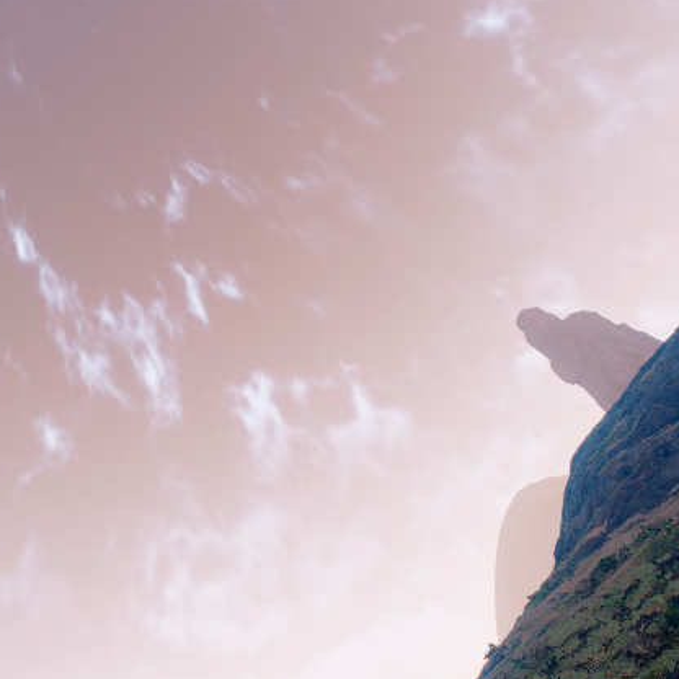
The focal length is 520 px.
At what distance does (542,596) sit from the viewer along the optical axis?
31.6m

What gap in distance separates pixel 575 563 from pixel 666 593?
59.4 feet

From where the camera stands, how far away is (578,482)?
47.7 m

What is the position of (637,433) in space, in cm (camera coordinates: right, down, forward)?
(2212, 736, 4174)

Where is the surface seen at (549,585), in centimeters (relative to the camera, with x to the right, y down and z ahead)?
(1224, 1481, 3195)

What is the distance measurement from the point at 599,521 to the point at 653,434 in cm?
804

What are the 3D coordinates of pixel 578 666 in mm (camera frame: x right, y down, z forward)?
(6899, 9698, 15746)

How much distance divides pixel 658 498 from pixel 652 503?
1.48 feet

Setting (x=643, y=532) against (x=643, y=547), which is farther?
(x=643, y=532)

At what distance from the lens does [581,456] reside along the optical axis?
5667cm

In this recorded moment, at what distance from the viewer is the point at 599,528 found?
3461 centimetres

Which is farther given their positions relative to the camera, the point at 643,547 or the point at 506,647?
the point at 506,647

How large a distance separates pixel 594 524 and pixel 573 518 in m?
9.25

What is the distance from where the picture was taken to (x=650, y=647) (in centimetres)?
1326

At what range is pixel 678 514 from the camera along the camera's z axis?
24.1 m

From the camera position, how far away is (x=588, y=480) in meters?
44.2

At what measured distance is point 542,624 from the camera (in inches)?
984

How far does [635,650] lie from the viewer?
1343 centimetres

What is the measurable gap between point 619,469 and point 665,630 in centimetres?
2617

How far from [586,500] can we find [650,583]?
25525 millimetres
